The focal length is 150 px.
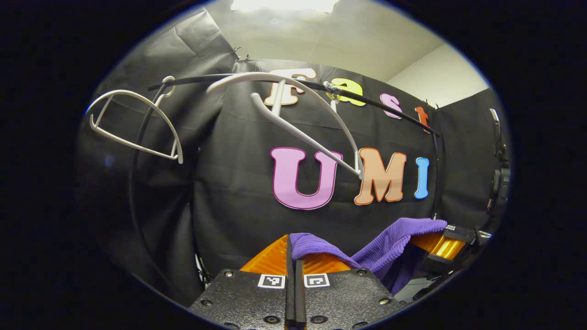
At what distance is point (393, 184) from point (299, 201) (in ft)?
1.51

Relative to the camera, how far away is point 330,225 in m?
0.55

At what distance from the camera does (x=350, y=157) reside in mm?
592

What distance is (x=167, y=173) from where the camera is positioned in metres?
0.36

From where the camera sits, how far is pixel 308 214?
1.823 ft

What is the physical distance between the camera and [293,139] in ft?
1.99

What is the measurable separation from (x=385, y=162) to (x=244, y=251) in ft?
2.53

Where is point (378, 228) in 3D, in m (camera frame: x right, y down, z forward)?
(0.404, 0.334, 0.558)

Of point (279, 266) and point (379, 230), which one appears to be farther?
point (379, 230)

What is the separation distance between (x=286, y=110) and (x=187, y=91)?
0.46 metres

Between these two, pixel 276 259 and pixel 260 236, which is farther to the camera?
pixel 260 236

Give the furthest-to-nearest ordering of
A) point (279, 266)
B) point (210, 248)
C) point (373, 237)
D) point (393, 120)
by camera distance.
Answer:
point (393, 120)
point (373, 237)
point (210, 248)
point (279, 266)

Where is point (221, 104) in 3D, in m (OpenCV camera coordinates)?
(-0.340, -0.332, 0.571)

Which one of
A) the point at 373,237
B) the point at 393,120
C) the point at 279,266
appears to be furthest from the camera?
the point at 393,120

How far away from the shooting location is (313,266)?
3.22 inches

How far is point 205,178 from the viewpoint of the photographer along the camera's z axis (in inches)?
19.83

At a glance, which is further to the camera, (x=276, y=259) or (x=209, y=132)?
(x=209, y=132)

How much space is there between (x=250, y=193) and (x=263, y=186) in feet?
0.19

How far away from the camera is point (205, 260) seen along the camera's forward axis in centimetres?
42.8

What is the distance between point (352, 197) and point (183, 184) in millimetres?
691

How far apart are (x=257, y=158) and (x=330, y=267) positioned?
545 mm

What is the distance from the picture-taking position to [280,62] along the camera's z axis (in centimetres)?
74.2

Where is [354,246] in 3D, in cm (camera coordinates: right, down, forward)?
(28.0, 41.6, 54.0)
